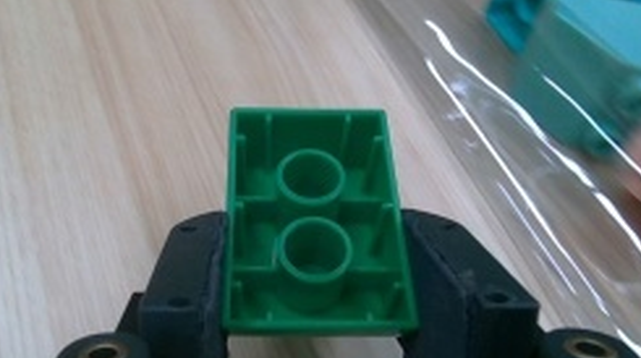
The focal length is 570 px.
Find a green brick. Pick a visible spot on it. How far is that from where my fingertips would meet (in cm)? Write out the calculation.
Where the fingertips would meet: pixel (311, 260), depth: about 11.2 cm
Green brick: pixel (317, 280), depth: about 8.3 cm
Forward = object depth - fingertip depth = 8.3 - 11.2 = -2.9 cm
Right of the fingertips: about -0.1 cm
Down from the fingertips: about 0.1 cm
Distance = sqrt(forward^2 + right^2 + down^2) = sqrt((-2.9)^2 + (-0.1)^2 + 0.1^2) = 2.9 cm
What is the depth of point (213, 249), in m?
0.086
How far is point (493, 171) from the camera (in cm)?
16.1
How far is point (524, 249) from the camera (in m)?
0.147
